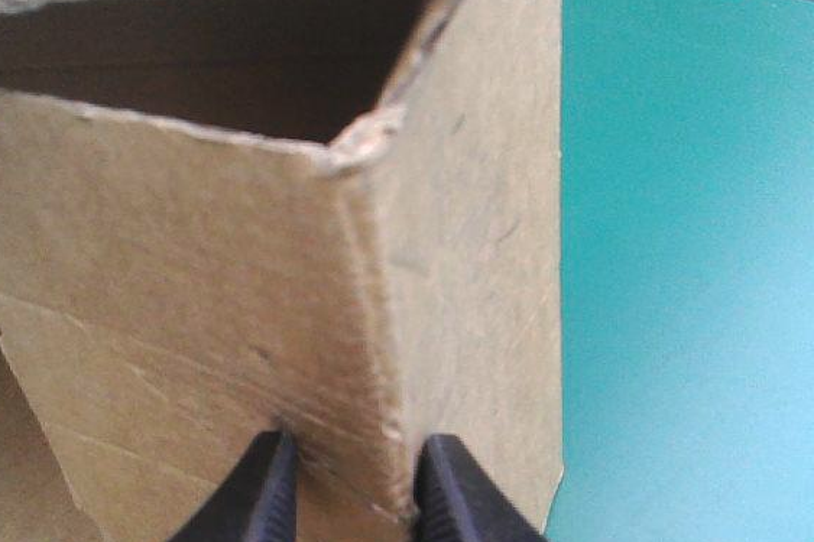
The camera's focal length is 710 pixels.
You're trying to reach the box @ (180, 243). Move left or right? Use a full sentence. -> The box @ (180, 243) is positioned to the gripper's left.
